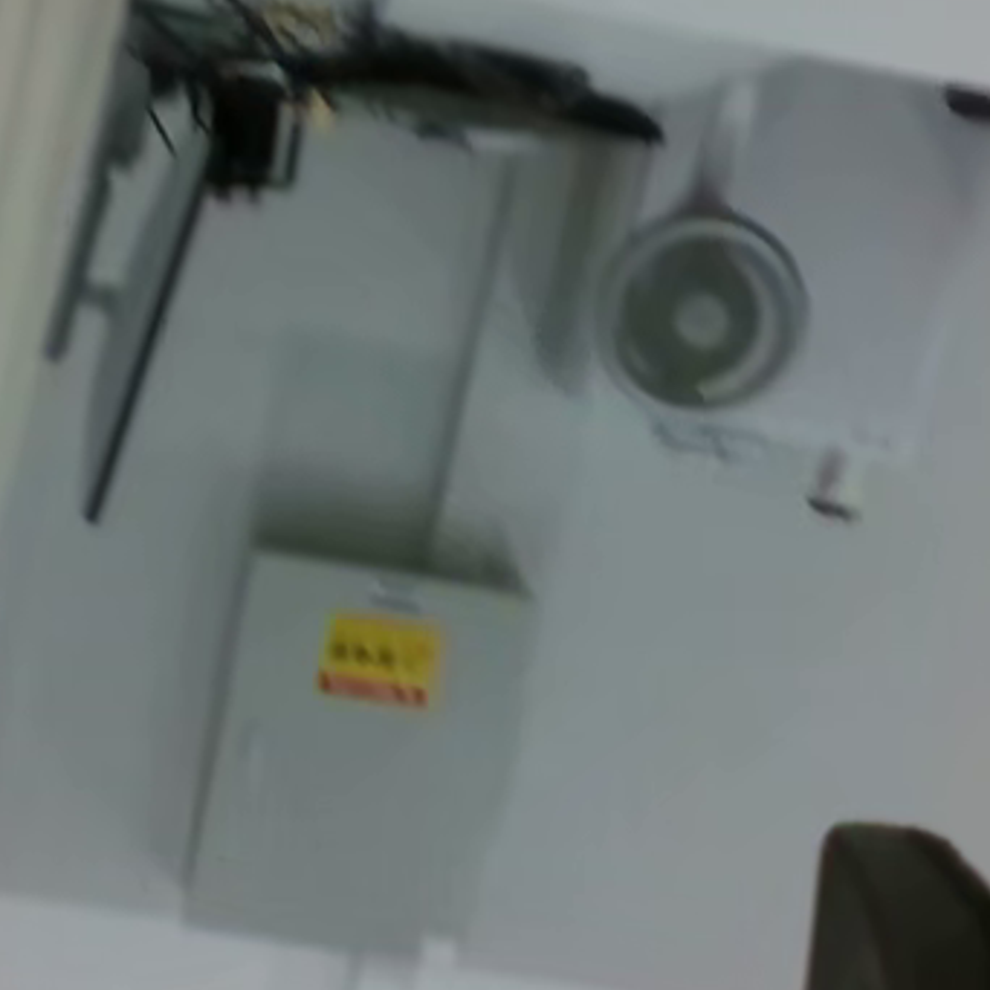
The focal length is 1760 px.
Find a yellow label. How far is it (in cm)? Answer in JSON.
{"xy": [377, 658], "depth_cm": 253.0}
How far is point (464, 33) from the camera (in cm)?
125.3
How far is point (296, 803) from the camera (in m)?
2.555
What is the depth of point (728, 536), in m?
2.536
